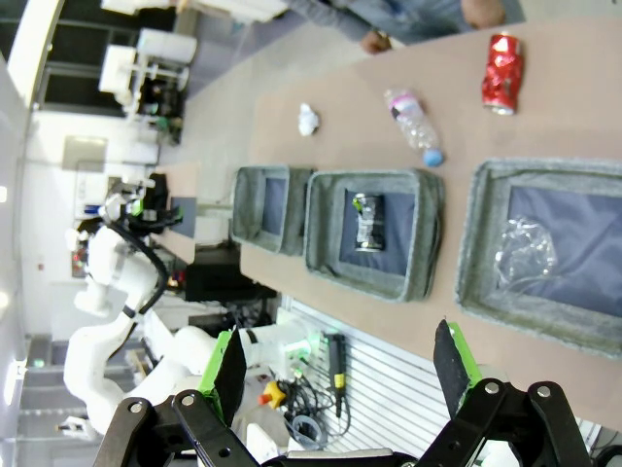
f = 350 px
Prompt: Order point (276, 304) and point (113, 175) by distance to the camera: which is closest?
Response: Point (276, 304)

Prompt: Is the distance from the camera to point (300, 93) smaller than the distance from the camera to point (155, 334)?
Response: Yes

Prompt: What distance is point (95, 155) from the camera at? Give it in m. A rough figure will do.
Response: ~5.6 metres

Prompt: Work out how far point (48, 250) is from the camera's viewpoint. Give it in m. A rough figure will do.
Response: ~5.2 metres

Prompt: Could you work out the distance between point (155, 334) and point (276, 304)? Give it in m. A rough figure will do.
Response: ~1.0 metres

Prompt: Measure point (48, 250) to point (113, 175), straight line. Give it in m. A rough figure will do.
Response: ~1.8 metres

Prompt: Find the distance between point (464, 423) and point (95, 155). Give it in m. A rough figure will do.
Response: ~7.0 metres

